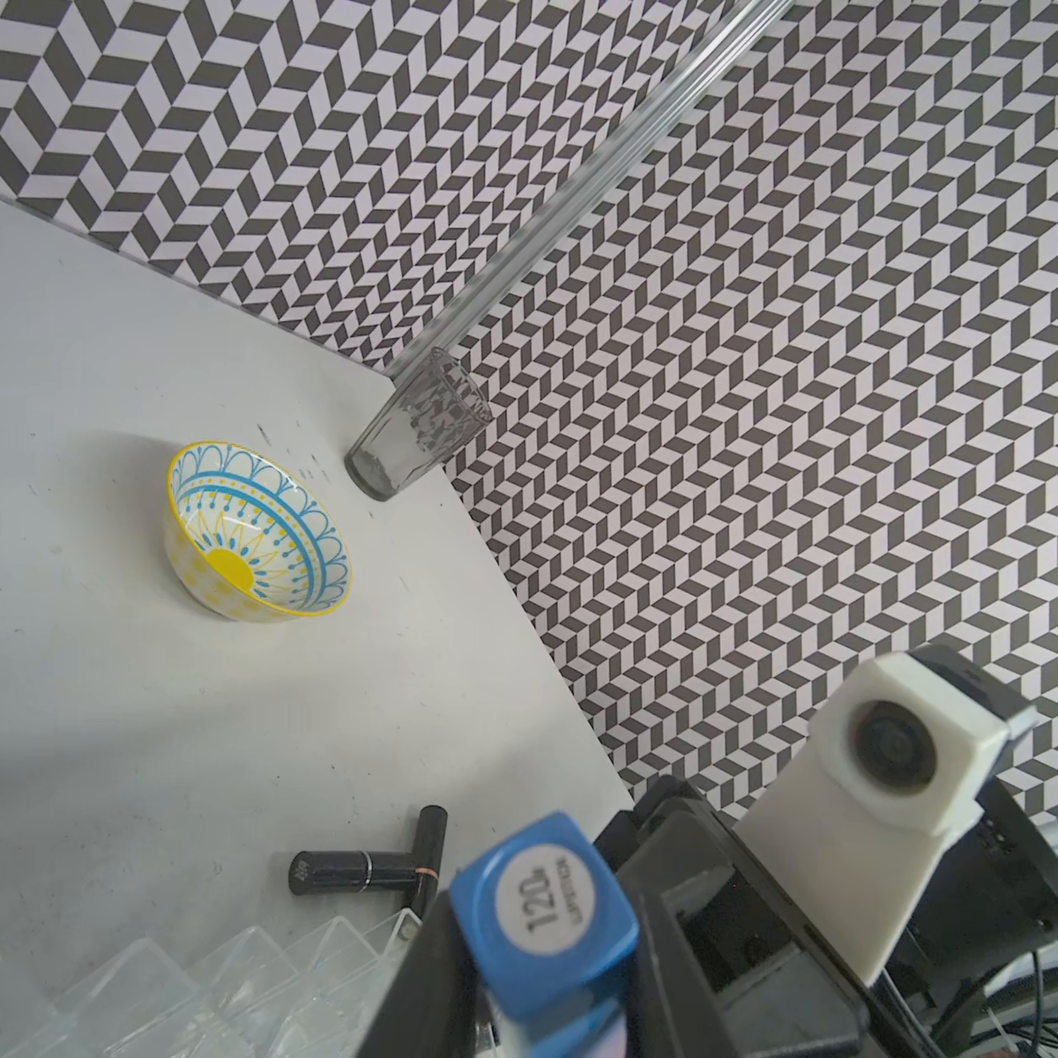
required jaw opening for the patterned bowl: 117 mm
depth to the patterned bowl: 406 mm
